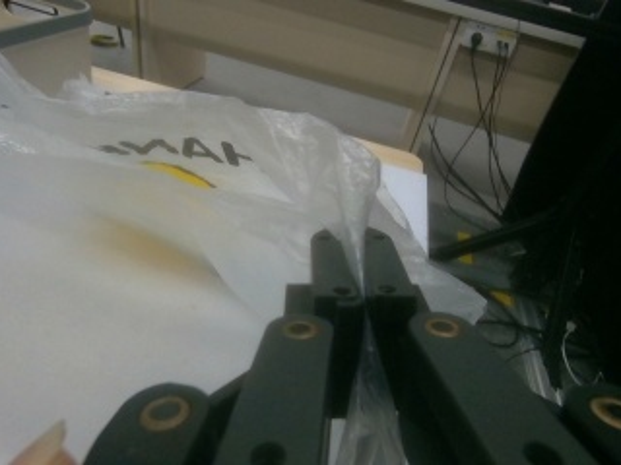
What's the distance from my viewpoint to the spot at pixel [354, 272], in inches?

The spot at pixel [354, 272] appears at a camera distance of 3.6 inches.

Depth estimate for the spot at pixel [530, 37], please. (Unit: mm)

The range from the camera to the spot at pixel [530, 37] is 1398 millimeters.

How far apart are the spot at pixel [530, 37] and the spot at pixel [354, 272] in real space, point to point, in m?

The vector from the spot at pixel [530, 37] to the spot at pixel [354, 272] has a length of 1.633 meters.

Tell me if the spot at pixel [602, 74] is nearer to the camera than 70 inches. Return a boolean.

True

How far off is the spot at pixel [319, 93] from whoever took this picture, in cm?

The range from the camera to the spot at pixel [319, 93] is 255.1 centimeters.

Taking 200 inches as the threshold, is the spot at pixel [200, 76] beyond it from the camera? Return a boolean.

False

